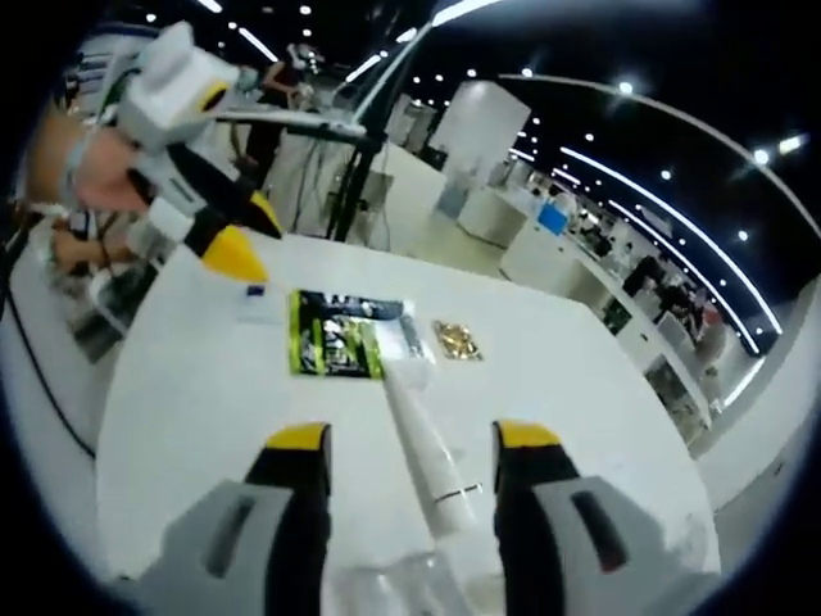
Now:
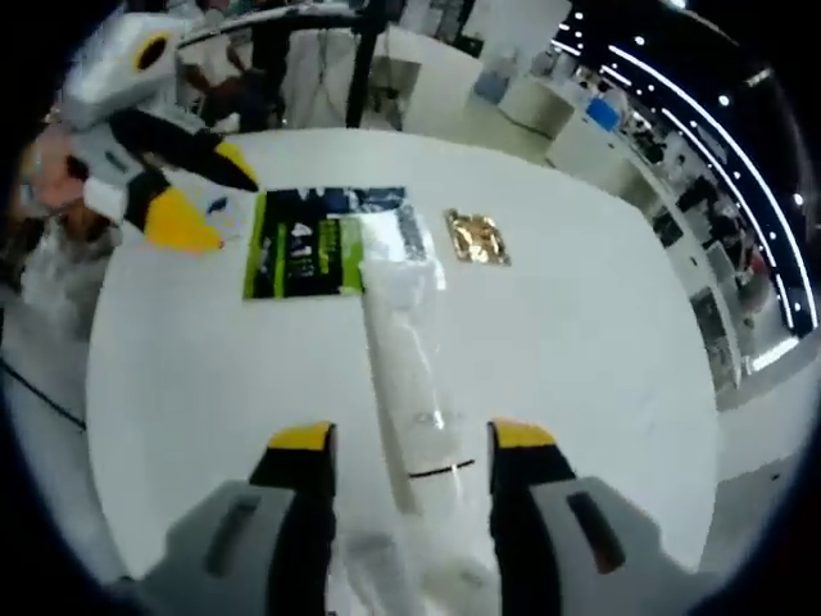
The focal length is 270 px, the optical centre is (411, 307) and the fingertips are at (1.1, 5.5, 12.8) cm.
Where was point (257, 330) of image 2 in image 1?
[302, 399]
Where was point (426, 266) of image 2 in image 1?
[425, 361]
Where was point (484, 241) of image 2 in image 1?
[462, 344]
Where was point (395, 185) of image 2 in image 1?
[396, 299]
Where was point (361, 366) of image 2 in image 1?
[387, 432]
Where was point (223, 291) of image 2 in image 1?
[268, 363]
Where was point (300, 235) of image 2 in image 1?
[332, 331]
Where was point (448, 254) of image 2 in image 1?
[438, 354]
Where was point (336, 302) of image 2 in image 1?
[365, 383]
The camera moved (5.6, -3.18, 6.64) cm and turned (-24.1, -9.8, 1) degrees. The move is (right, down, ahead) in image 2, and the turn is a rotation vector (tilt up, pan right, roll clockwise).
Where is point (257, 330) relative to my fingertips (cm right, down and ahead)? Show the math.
In image 1: (302, 399)
Lens distortion: too large to triangulate
Estimated depth ≈ 16.6 cm
Right of the camera ≈ -10.8 cm
Down from the camera ≈ 1.6 cm
From the fingertips = (right, down, depth) − fingertips = (-10.8, 1.6, 16.6) − (1.1, 5.5, 12.8) = (-11.9, -3.9, 3.8) cm
Would the fingertips close on that exact spot? no
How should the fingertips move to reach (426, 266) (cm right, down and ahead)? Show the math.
In image 1: (425, 361)
Lens distortion: small
Corrected for the turn = (425, 361) rotated by (24.1, 9.8, -1) degrees = (473, 245)
Shift in x = 473 − 426 = 47 px
Pixels from centre = 473 − 411 = 62 px
Depth = (focal length × move right − pixels from centre × move ahead) ÷ shift = (270 × 5.6 − 62 × 6.64) ÷ 47 = (1512 − 411.68) ÷ 47 = 1100.32 ÷ 47 = 23.4 cm
Right of the camera = (x − centre x) × depth ÷ focal length = (426 − 411) × 23.4 ÷ 270 = 1.3 cm
Down from the camera = (y − centre y) × depth ÷ focal length = (266 − 307) × 23.4 ÷ 270 = -3.6 cm
From the fingertips = (right, down, depth) − fingertips = (1.3, -3.6, 23.4) − (1.1, 5.5, 12.8) = (0.2, -9.1, 10.6) cm
Would the fingertips close on that exact spot? no
